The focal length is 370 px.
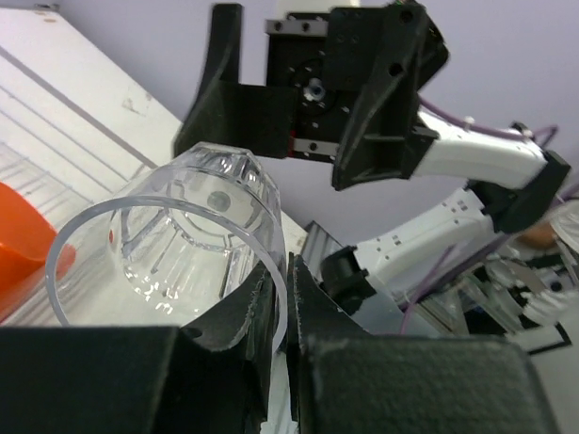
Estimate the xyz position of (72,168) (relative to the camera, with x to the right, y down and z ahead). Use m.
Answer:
(-0.306, -0.069, 0.522)

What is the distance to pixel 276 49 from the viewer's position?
0.26 metres

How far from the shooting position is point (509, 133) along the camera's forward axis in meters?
0.43

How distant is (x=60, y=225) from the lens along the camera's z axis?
0.45 metres

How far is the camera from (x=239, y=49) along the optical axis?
250 millimetres

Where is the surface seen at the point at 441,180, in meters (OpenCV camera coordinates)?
(0.334, -0.081, 0.796)

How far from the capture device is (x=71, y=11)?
2.643 feet

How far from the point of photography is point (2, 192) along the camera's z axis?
0.30 metres

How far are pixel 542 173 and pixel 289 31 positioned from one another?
0.37 meters

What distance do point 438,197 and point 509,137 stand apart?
0.39 m

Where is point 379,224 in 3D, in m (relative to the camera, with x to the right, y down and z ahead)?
(0.215, 0.018, 0.866)

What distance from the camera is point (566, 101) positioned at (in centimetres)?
65.0

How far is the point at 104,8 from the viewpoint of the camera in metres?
0.79

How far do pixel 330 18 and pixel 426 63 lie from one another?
12.0cm

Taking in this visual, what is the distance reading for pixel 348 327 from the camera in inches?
3.07

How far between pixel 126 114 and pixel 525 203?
0.67 m

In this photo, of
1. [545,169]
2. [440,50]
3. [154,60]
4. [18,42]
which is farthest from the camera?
[154,60]

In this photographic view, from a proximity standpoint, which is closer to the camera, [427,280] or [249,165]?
[249,165]

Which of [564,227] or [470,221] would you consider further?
[564,227]

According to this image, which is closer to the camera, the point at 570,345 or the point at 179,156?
the point at 179,156

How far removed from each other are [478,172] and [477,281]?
97.8cm

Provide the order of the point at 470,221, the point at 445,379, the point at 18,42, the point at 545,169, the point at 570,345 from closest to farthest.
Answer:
the point at 445,379
the point at 545,169
the point at 470,221
the point at 18,42
the point at 570,345

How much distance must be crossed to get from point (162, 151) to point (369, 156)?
1.844 ft
